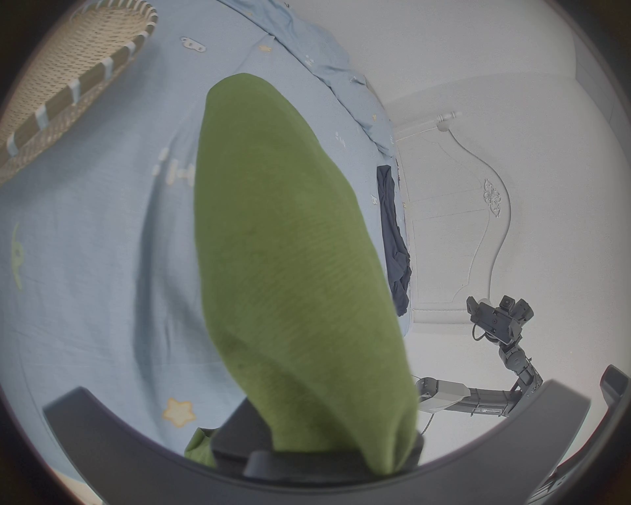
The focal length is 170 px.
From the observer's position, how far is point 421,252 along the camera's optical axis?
0.906 metres

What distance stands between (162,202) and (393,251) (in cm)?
69.3

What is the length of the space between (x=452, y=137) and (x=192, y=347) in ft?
4.992

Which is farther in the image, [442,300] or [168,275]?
[442,300]

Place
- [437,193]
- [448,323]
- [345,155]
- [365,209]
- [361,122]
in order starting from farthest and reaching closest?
1. [437,193]
2. [448,323]
3. [361,122]
4. [365,209]
5. [345,155]

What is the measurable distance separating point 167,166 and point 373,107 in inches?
32.50

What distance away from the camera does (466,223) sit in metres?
0.749

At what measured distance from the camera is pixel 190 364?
12.5cm

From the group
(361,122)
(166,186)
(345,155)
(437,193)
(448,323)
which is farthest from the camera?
(437,193)

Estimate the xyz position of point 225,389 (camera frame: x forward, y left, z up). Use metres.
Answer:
(0.145, 0.100, -0.153)

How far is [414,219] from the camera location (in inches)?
37.70

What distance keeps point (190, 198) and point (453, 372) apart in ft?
3.963

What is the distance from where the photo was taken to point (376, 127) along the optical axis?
0.623m

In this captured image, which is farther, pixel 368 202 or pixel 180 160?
pixel 368 202

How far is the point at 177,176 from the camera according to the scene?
0.132 metres

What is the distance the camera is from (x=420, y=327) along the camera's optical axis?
0.822 meters

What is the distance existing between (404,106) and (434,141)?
62.1 centimetres

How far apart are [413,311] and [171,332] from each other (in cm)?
106.5

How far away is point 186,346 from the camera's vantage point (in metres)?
0.127

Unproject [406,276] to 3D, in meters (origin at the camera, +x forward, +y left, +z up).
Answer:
(0.663, -0.385, -0.101)

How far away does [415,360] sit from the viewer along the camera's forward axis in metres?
0.792

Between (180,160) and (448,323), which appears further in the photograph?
(448,323)

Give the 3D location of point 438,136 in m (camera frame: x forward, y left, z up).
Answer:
(0.883, -0.859, 0.812)
